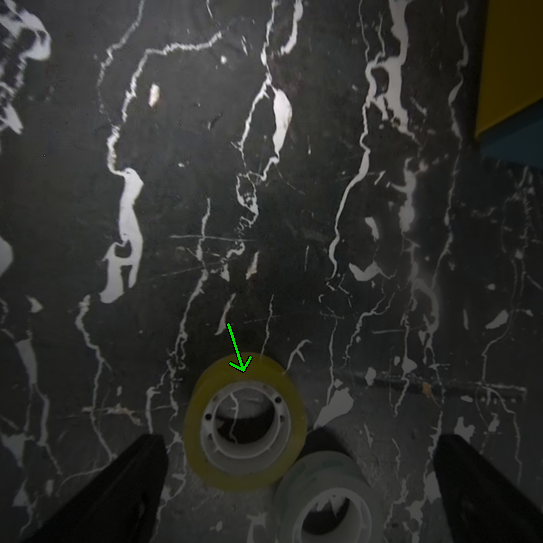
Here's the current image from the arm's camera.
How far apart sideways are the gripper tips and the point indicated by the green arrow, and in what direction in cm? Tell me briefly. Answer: Should be 2.4 cm to the left.
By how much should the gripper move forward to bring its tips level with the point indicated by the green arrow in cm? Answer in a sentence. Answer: I'd say 3.3 cm.
